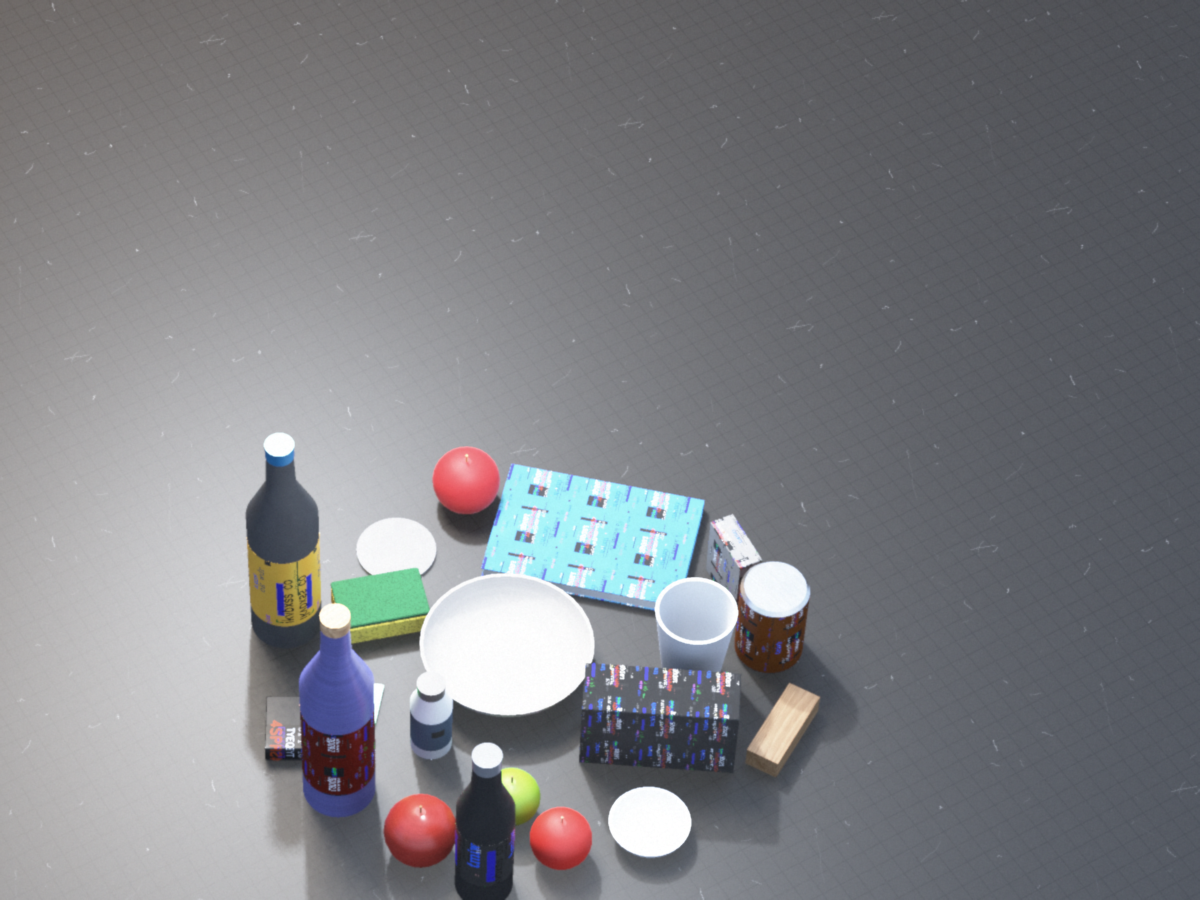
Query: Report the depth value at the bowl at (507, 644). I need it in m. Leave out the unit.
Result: 4.17
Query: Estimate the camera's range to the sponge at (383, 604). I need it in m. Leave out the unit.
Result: 4.16
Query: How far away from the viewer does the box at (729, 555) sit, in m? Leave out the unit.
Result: 4.17
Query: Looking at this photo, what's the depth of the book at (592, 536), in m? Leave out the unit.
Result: 4.25
